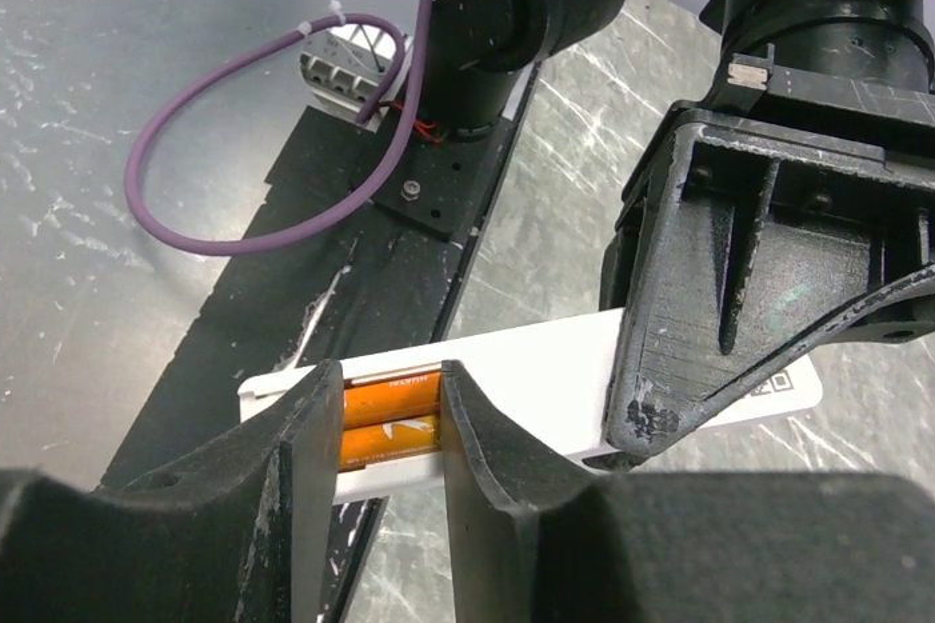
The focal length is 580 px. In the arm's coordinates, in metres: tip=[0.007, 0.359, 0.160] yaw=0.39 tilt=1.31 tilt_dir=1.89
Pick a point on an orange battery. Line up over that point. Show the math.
Orange battery: pixel (376, 443)
Spot straight below the gripper: (385, 374)
Error right in the picture ≈ -0.001 m
Error up in the picture ≈ -0.017 m
Picture right, in the arm's axes = (cos(yaw), sin(yaw)) = (cos(0.39), sin(0.39)) = (0.925, 0.380)
Picture up, in the arm's axes = (-sin(yaw), cos(yaw)) = (-0.380, 0.925)
Move = error right × picture right + error up × picture up = -0.001 × (0.925, 0.380) + (-0.017) × (-0.380, 0.925) = (0.006, -0.016) m
Goal = tip + move = (0.007, 0.359) + (0.006, -0.016) = (0.013, 0.343) m
Distance to move = √(0.006² + (-0.016)²) = 0.017 m
Lined up already (within 0.02 m)? 0.017 < 0.02, so yes
